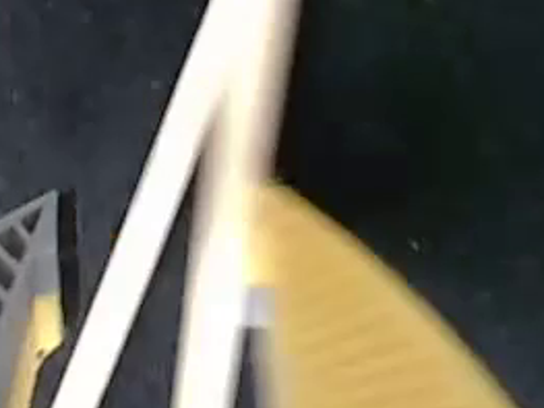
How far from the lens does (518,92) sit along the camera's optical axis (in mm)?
121

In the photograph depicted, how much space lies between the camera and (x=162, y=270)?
0.458 ft

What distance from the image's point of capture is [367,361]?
3.90 inches

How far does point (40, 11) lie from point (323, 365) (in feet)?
0.207

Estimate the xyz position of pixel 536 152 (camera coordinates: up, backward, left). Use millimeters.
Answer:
(7, -123, -32)

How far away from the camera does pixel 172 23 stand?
0.125 m

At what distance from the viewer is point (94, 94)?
131 millimetres

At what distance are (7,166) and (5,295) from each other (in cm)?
3.8

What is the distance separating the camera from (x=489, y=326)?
0.134 meters

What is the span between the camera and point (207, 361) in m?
0.144

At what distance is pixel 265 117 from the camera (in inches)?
5.02

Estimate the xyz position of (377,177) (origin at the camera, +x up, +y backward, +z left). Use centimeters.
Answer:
(0.4, -12.8, -1.4)

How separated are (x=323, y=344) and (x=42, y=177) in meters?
0.056

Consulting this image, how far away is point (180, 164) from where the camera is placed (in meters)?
0.132

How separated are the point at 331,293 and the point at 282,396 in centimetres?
1.6

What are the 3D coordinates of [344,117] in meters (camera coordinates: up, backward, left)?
(0.011, -0.126, -0.009)

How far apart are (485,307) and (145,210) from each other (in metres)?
0.047
